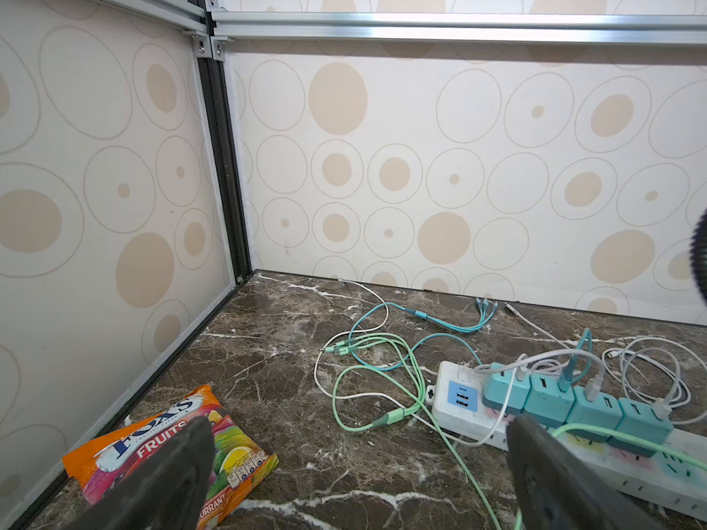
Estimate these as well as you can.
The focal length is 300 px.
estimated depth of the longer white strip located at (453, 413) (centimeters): 33.8
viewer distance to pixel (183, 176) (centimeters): 50.3
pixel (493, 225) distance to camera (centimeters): 57.4
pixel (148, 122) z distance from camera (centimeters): 42.5
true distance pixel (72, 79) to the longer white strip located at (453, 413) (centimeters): 54.2
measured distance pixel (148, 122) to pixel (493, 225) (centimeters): 59.5
